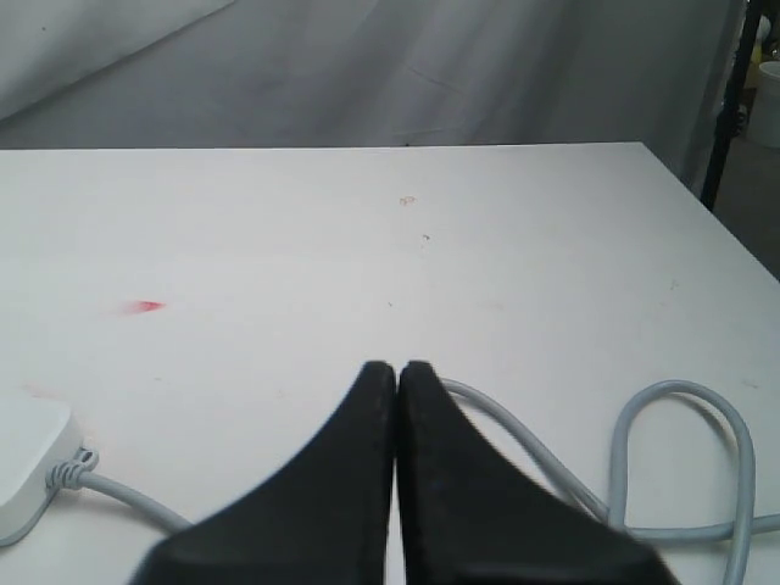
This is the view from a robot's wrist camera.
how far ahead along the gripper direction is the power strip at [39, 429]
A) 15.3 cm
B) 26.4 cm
A
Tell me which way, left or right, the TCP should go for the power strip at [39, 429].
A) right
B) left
B
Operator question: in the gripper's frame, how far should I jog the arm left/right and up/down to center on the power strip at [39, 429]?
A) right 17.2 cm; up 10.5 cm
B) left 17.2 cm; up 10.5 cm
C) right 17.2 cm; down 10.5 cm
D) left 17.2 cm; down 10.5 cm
D
